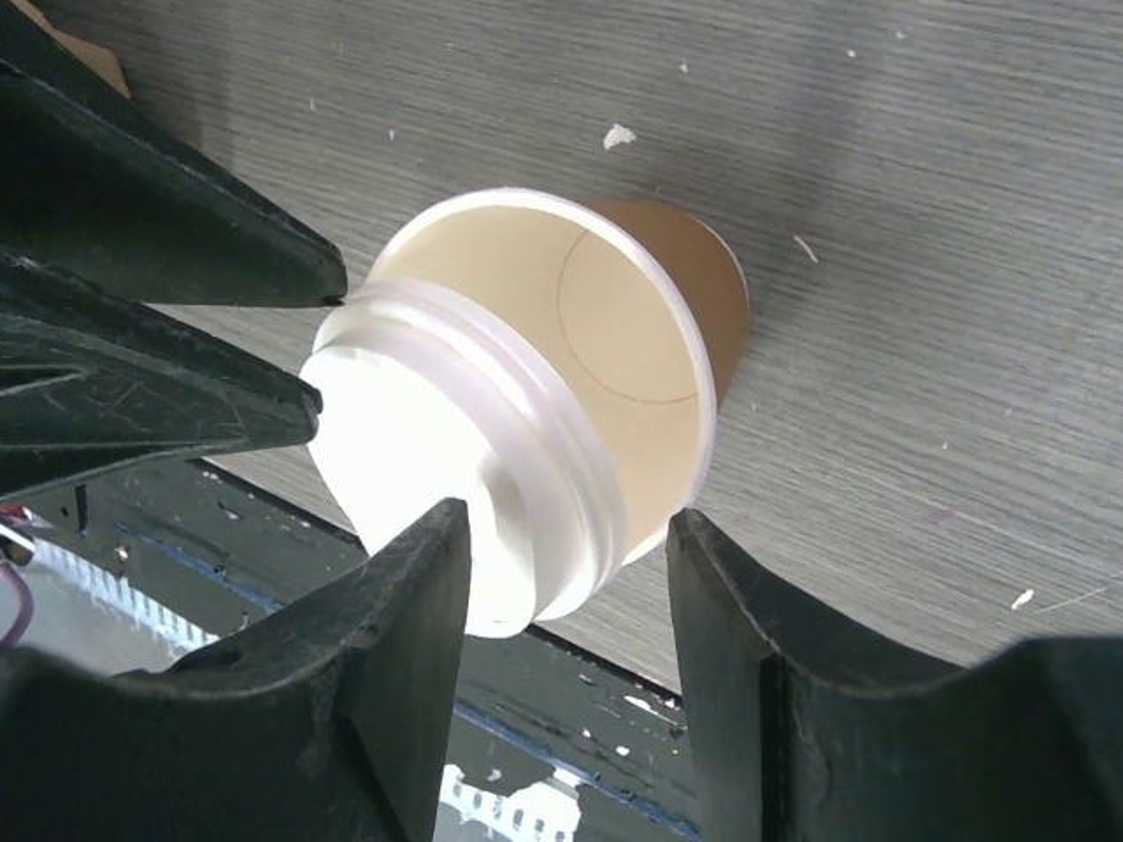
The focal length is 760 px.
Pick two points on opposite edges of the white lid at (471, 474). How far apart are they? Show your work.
Physical size: about 8.1 cm
Endpoints: (335, 311), (580, 604)
Size in the image = sqrt((580 - 335)^2 + (604 - 311)^2) = 382 px
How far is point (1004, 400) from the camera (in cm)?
21.0
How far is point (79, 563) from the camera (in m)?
0.439
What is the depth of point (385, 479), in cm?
16.9
